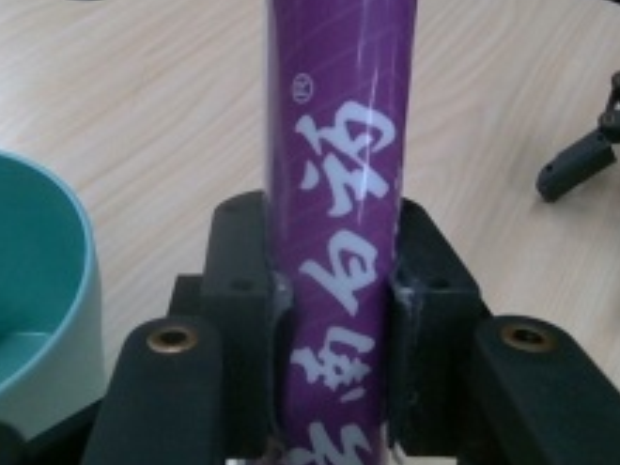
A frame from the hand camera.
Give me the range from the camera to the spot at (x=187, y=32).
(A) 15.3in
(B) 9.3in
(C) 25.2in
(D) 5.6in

(A)

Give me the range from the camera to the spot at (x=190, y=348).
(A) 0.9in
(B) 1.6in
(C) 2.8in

(C)

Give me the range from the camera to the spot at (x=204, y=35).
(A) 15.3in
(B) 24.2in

(A)

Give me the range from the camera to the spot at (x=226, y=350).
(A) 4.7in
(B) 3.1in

(B)

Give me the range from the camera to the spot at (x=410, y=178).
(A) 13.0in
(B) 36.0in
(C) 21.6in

(A)

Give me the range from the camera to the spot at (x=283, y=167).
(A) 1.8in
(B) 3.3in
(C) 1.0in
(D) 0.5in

(B)

